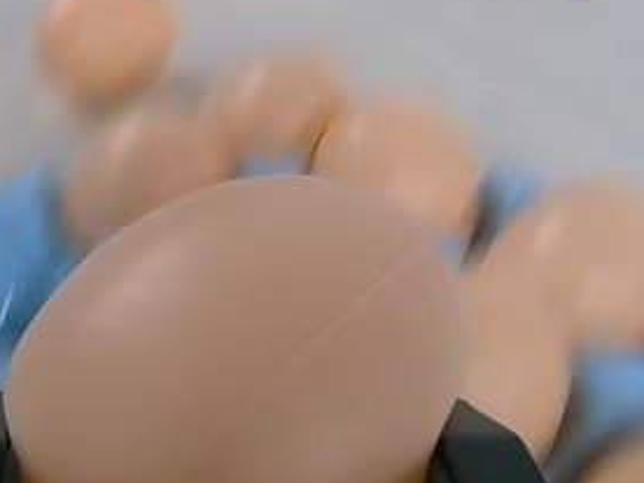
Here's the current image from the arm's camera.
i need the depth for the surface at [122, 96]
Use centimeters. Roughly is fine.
about 31 centimeters

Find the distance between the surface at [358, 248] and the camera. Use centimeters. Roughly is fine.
about 8 centimeters

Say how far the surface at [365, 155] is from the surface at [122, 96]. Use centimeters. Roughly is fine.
about 11 centimeters

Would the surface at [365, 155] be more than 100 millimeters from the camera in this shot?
yes

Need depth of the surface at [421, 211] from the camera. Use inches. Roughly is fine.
about 9 inches

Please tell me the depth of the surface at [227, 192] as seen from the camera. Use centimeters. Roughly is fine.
about 9 centimeters

